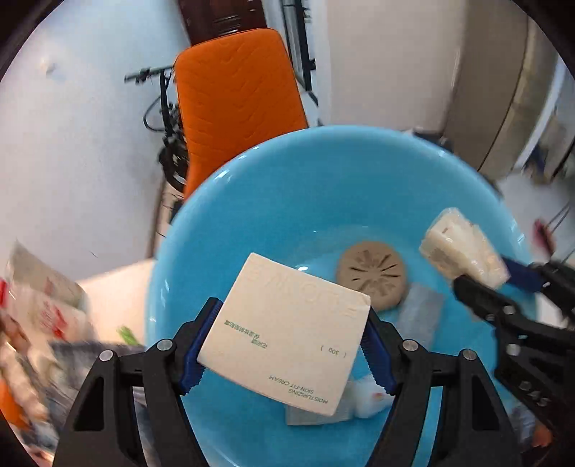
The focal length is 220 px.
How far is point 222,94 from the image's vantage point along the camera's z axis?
0.533 m

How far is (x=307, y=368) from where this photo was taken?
79mm

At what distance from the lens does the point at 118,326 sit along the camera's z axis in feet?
0.752

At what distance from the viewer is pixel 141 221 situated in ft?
3.505

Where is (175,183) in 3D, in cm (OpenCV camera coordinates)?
(-72.4, -38.3, 126.0)

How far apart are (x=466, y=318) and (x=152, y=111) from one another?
1566mm

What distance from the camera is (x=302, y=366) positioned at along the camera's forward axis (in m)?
0.079

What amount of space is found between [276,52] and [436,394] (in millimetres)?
773

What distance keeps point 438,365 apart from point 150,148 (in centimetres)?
164.9

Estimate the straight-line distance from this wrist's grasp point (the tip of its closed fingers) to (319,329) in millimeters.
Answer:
44

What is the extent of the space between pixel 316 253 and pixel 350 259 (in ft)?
0.124

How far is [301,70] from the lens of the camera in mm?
1792

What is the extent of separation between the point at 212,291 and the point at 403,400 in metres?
0.146

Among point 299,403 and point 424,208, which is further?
point 424,208

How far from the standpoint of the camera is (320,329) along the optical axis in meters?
0.088

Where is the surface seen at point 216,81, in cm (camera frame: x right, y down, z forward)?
(-21.0, -47.4, 49.6)

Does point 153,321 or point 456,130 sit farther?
point 456,130

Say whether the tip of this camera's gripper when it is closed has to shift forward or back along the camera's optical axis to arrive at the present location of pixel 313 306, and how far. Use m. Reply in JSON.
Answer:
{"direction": "back", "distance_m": 0.037}

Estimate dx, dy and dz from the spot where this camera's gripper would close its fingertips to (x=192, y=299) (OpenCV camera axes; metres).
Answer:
(-0.066, 0.004, 0.009)

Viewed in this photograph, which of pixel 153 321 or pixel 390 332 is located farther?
pixel 153 321

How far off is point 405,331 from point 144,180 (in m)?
1.458

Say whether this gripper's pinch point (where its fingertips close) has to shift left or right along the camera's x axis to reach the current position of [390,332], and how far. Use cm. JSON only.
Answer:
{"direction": "right", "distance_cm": 4.5}

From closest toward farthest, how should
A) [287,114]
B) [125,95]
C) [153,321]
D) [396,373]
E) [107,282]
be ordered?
[396,373], [153,321], [107,282], [287,114], [125,95]

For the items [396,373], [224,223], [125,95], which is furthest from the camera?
[125,95]

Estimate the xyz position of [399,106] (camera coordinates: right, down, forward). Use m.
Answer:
(0.695, -0.857, 1.067)

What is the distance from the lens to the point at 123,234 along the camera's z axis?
0.894 m

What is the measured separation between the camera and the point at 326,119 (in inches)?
48.00
